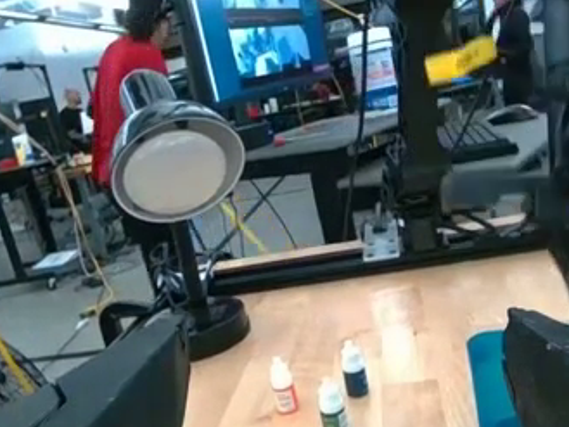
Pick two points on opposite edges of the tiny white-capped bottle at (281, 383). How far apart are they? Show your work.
Physical size ≈ 5.0 cm
Opposite edges: (276, 356), (288, 412)
Size in the image = √((288 − 276)² + (412 − 356)²) = 57 px
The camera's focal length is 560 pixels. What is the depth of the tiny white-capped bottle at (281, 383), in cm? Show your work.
Depth = focal length × physical size / size in the image = 560 × 5.0 / 57 = 49.1 cm
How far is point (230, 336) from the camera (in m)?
0.65
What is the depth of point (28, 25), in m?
4.78
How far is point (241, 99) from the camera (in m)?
1.27
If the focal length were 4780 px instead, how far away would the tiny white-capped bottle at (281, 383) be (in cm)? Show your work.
Depth = focal length × physical size / size in the image = 4780 × 5.0 / 57 = 419.3 cm
